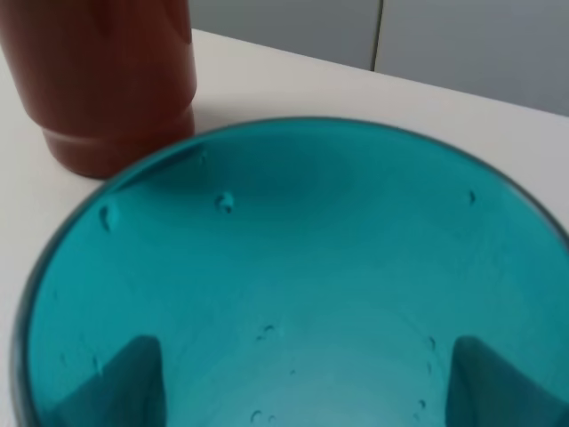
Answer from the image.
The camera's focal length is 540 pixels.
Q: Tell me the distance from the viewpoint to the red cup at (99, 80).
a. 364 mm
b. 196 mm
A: b. 196 mm
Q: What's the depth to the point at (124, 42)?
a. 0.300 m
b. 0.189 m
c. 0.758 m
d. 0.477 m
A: b. 0.189 m
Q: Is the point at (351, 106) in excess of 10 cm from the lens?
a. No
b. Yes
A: b. Yes
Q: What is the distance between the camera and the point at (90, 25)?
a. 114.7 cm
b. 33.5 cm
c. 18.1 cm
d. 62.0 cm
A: c. 18.1 cm
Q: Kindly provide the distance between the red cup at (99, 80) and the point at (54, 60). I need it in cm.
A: 1.5 cm
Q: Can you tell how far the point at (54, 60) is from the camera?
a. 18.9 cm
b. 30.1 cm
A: a. 18.9 cm
